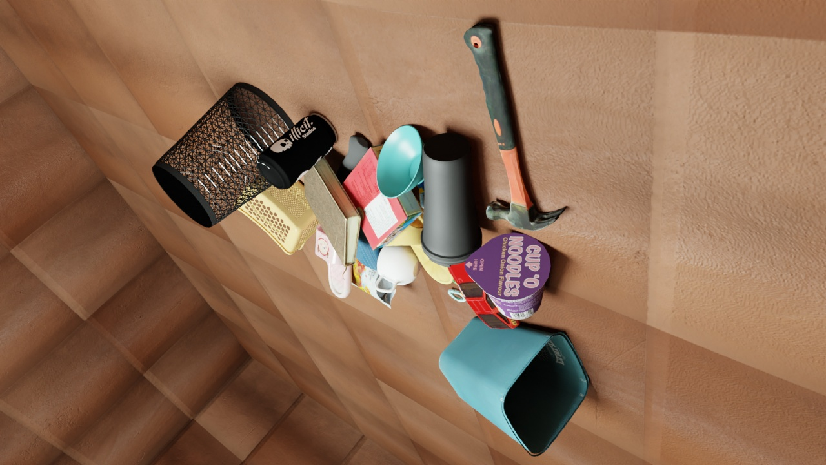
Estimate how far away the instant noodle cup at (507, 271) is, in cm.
99.5
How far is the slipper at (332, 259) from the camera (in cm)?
136.2
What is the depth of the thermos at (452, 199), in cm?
95.3
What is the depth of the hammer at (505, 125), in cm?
81.5
